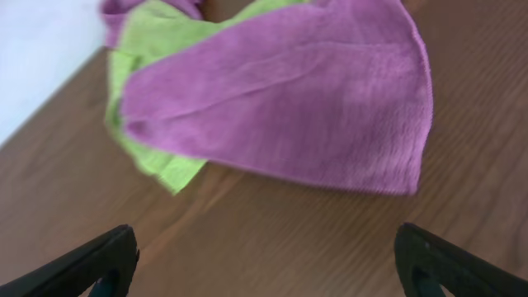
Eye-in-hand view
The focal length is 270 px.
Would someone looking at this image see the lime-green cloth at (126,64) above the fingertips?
yes
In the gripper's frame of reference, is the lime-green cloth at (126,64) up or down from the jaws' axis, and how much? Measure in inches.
up: 1.0 inches
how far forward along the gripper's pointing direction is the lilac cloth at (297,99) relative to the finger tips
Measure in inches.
7.1 inches
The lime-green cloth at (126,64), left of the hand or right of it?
left
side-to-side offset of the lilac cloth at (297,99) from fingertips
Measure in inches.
right: 1.3 inches
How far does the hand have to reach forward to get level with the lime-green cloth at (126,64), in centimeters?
28.4 centimeters
